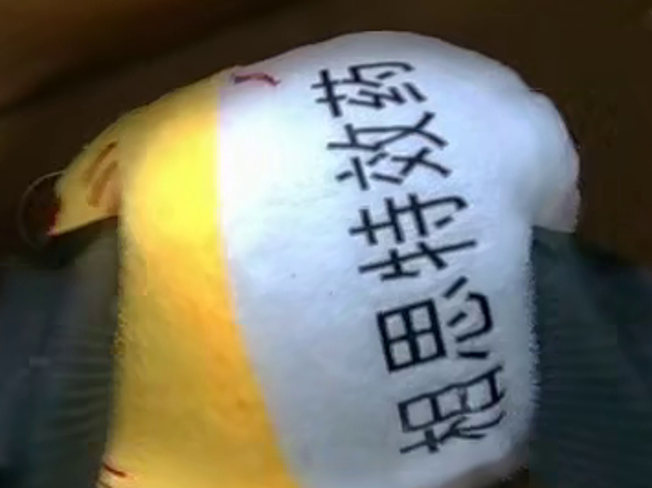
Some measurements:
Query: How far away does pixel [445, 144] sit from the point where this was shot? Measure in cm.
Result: 9.1
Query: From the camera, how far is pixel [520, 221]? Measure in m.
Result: 0.092
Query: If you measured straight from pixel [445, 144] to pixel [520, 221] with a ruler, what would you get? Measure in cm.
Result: 1.3
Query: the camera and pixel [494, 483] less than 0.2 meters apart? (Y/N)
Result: Y
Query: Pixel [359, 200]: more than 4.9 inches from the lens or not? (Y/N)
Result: N
